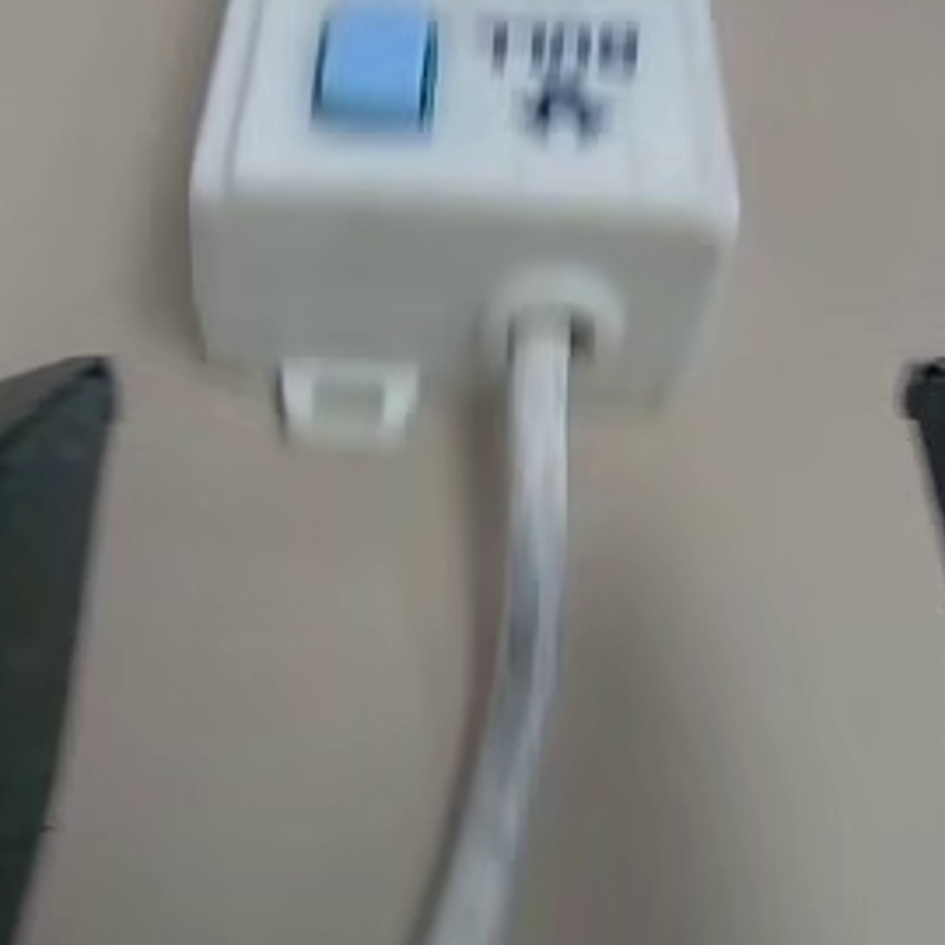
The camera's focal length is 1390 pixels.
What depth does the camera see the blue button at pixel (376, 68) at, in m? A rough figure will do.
0.14 m
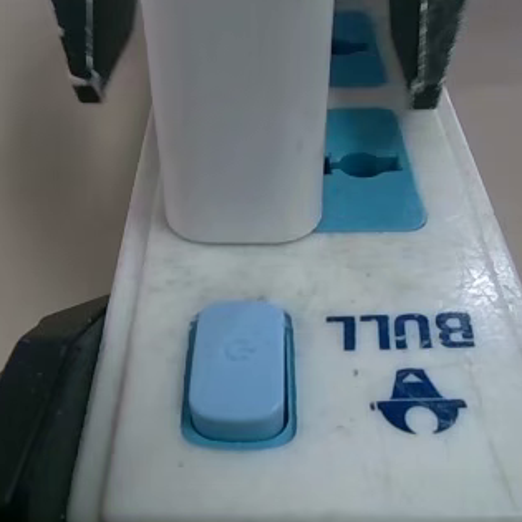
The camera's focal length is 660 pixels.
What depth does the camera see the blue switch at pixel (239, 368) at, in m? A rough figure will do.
0.08 m
